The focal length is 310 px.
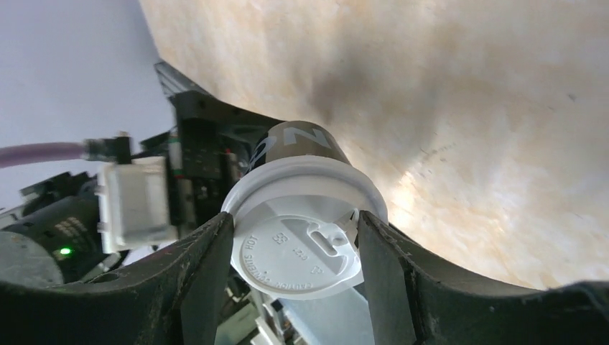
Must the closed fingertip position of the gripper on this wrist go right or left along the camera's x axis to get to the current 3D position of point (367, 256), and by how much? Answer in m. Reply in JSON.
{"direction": "right", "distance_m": 0.030}

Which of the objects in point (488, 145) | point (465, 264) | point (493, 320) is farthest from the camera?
point (465, 264)

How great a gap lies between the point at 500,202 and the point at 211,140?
8.01 inches

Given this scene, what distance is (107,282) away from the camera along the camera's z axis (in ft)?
0.220

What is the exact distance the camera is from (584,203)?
0.493 feet

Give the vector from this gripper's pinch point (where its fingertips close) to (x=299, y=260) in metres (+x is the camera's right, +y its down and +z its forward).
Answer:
(0.002, 0.023, 0.007)

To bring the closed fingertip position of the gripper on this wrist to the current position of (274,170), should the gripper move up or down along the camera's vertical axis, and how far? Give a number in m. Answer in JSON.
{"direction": "up", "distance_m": 0.022}

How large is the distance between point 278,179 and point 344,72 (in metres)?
0.134

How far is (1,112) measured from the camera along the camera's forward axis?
0.571m

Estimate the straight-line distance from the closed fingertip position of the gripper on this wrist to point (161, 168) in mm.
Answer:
82

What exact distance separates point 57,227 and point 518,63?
0.932 ft

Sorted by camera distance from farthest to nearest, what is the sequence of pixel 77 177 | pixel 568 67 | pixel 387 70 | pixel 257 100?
pixel 257 100, pixel 77 177, pixel 387 70, pixel 568 67

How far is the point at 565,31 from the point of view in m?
0.126

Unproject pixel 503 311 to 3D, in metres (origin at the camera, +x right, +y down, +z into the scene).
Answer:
(0.029, 0.020, 0.045)

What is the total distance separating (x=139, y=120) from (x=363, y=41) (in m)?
0.683

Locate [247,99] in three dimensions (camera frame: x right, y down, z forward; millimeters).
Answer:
(-74, -97, 402)

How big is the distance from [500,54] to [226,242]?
15.5 centimetres

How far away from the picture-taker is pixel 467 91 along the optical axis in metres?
0.170

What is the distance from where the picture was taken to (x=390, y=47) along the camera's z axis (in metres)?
0.196

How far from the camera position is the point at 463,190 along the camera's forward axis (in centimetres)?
20.3

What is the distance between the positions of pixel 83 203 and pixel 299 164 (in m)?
0.185

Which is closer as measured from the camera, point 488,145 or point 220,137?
point 488,145

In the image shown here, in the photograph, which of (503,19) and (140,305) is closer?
(140,305)

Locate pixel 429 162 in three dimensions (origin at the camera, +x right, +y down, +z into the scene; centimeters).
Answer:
(8.7, -0.9, 21.5)

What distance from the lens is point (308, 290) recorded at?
0.553 feet

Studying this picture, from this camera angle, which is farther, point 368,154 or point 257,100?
point 257,100

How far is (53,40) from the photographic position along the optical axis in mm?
569
